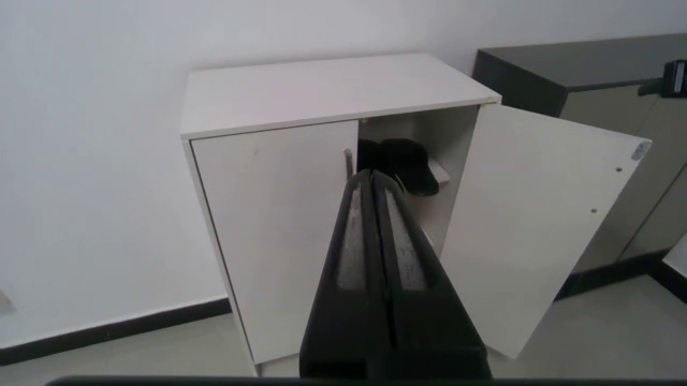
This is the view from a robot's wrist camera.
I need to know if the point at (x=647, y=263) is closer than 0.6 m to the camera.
no
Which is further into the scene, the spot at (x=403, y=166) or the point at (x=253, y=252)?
the spot at (x=403, y=166)
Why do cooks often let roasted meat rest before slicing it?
Resting helps the meat hold on to more of its juices when it is cut.
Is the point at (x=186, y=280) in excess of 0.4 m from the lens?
yes
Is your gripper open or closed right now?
Closed.
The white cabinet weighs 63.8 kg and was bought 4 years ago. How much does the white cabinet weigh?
63.8 kg.
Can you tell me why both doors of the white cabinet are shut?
They aren't; the right door is open.
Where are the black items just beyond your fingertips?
Inside the white cabinet.
